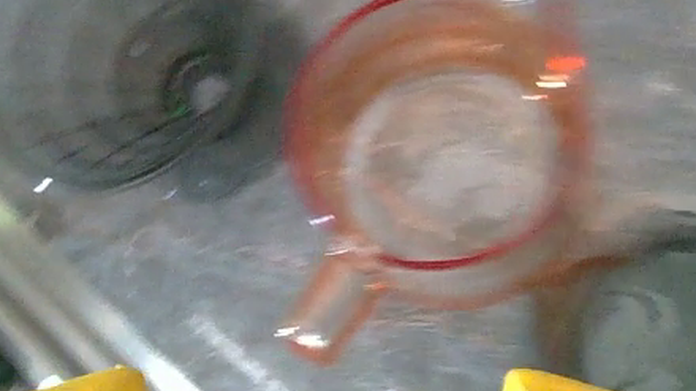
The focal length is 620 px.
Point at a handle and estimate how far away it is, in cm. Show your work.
Position in the image: (336, 304)
Edge pixels: (303, 355), (357, 269)
Size in the image = sqrt((357 - 303)^2 + (355 - 269)^2) = 102 px
Actual size ≈ 4.0 cm
Distance = focal length * actual size / size in the image = 620 * 4.0 / 102 = 24.3 cm
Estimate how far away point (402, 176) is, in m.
0.246
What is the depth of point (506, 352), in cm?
22.5
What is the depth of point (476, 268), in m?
0.233
